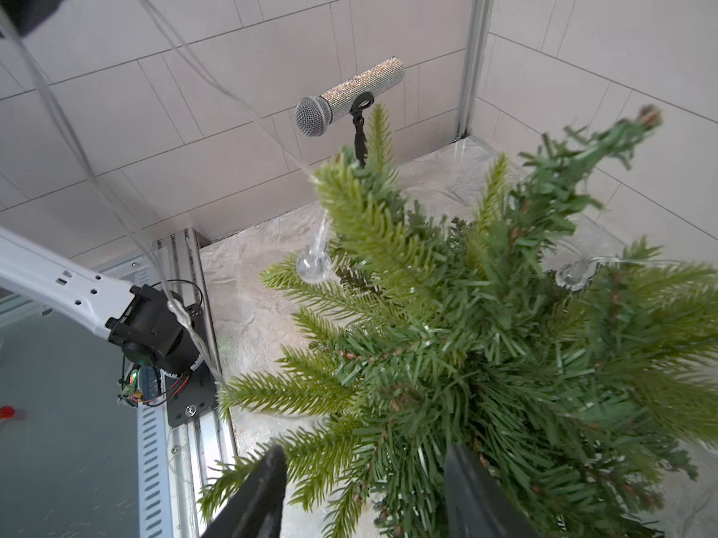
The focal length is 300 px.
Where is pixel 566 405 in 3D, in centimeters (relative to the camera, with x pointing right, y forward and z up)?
(9.9, 13.9, -6.1)

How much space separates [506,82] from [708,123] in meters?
0.356

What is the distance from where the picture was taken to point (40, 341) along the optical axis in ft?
1.907

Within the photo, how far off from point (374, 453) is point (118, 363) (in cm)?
57.2

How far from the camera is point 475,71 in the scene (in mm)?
723

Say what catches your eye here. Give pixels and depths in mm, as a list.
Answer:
- glittery microphone (349, 97): 493 mm

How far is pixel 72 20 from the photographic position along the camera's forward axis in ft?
1.519

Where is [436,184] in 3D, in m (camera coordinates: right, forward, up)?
(0.183, 0.717, 0.184)

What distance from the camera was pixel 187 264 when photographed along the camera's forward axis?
25.78 inches

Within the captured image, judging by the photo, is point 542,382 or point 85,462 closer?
point 542,382

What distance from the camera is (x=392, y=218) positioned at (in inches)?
4.04

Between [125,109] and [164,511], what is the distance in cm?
59.7

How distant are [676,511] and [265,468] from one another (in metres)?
0.498

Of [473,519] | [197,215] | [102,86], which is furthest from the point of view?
[197,215]

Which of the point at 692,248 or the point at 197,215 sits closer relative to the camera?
the point at 692,248

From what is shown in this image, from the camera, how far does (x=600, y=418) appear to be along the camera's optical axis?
13.3 centimetres

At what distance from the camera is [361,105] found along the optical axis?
524mm

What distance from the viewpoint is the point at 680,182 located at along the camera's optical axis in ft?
1.475
